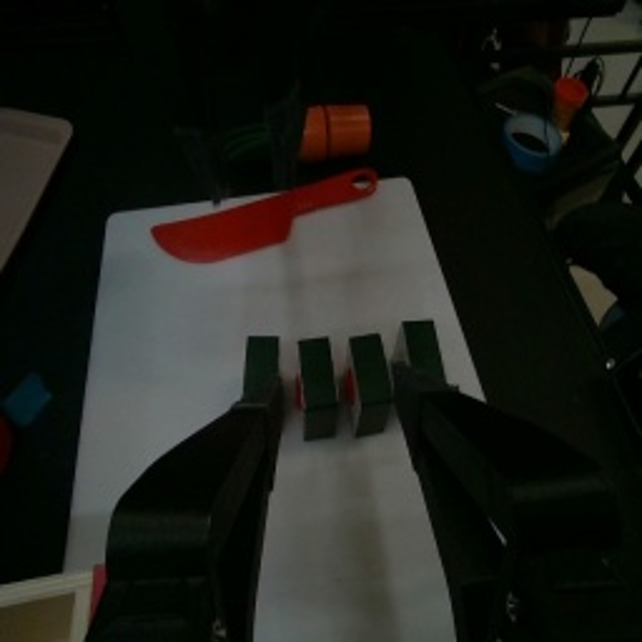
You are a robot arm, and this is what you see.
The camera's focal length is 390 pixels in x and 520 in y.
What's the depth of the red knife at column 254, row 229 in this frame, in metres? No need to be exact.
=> 0.31
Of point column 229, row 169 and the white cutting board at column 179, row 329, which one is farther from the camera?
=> point column 229, row 169
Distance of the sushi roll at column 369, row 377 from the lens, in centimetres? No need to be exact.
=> 22
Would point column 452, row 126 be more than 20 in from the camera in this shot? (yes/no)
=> No
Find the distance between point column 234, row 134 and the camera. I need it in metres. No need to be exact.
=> 0.35
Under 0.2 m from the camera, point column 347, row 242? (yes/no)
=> No
